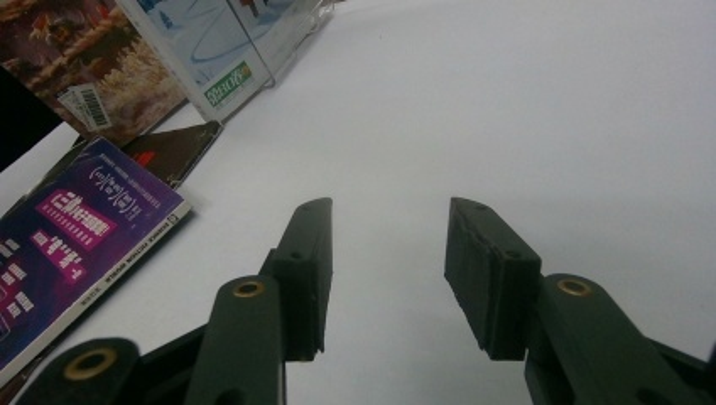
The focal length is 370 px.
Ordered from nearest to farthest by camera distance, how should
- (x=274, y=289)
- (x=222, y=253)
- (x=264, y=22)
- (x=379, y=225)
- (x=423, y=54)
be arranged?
(x=274, y=289)
(x=379, y=225)
(x=222, y=253)
(x=423, y=54)
(x=264, y=22)

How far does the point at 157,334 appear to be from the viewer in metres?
0.184

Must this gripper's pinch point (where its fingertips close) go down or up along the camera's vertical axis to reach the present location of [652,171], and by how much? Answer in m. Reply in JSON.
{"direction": "up", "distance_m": 0.019}

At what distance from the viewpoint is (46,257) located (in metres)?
0.252

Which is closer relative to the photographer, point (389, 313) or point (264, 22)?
point (389, 313)

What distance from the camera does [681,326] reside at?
109 mm

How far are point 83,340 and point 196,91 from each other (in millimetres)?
187

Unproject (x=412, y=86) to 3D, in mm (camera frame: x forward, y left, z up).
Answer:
(247, -37, 78)

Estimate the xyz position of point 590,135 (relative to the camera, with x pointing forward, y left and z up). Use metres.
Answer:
(0.167, -0.107, 0.031)

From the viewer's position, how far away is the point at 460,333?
0.132 meters

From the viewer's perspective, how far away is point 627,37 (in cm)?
20.1

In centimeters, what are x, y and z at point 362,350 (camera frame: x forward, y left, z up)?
(14.1, -0.2, -5.7)

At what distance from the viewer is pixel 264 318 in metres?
0.061

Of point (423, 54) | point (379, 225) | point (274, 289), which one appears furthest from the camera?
point (423, 54)

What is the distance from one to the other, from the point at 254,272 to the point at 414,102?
0.466 ft

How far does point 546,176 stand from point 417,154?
0.066 metres

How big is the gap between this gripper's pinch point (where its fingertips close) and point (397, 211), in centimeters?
6.8

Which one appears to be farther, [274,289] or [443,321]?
[443,321]

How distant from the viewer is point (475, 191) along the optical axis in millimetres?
171

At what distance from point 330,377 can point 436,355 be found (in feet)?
0.135

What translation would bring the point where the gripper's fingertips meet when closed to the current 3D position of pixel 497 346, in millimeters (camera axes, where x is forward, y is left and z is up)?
(-36, -20, -24)

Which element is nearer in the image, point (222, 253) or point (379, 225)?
point (379, 225)

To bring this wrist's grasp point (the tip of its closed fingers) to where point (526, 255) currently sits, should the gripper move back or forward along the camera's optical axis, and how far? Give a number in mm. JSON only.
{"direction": "back", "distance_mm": 40}

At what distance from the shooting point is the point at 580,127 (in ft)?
0.567

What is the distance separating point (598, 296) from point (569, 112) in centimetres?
14.4

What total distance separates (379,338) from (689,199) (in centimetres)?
12.5

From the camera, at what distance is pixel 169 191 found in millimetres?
243
